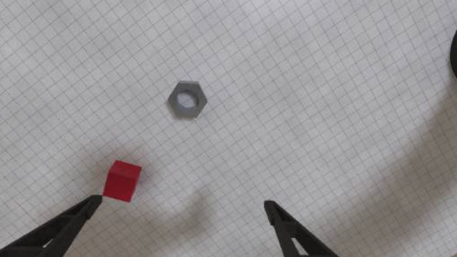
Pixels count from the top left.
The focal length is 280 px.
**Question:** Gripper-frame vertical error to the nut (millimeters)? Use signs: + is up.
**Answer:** 28

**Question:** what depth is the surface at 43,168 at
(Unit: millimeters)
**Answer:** 288

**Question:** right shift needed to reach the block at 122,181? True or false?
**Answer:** false

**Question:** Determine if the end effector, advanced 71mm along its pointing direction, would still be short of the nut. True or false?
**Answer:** true

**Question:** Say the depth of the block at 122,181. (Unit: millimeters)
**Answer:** 265

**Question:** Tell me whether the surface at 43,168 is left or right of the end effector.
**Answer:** left

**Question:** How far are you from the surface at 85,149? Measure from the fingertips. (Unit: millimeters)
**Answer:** 173

